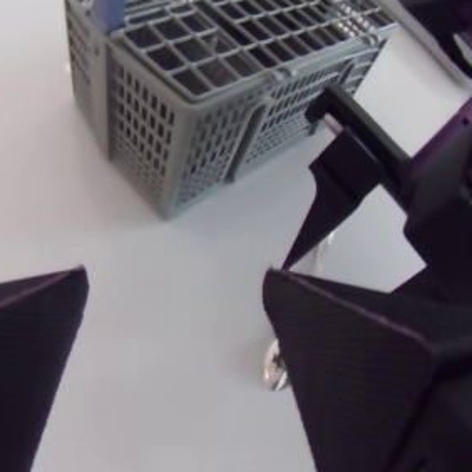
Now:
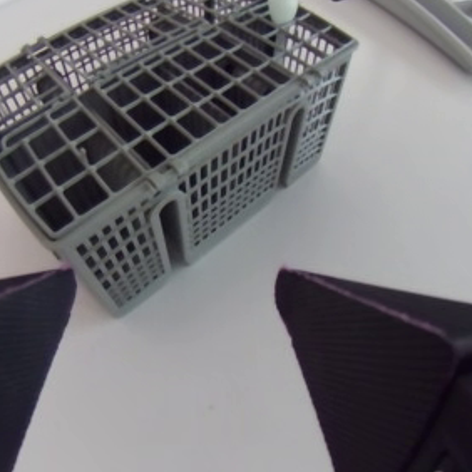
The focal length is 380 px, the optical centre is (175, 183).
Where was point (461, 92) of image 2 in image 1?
[448, 96]
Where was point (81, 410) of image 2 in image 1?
[123, 310]
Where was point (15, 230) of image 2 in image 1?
[57, 129]
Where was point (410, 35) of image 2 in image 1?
[411, 42]
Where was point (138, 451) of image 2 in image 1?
[180, 353]
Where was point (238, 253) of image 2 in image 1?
[272, 180]
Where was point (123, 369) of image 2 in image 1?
[168, 269]
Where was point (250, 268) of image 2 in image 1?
[282, 194]
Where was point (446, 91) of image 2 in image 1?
[437, 93]
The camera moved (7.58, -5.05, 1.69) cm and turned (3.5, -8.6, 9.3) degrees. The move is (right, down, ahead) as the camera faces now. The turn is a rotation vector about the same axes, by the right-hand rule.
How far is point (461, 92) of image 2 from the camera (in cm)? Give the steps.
In image 1: (448, 96)
Lens distortion: too large to triangulate
Depth by eye ≈ 34.6 cm
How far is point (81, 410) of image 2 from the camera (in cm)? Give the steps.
In image 1: (123, 310)
Lens distortion: too large to triangulate
Depth by eye ≈ 20.6 cm
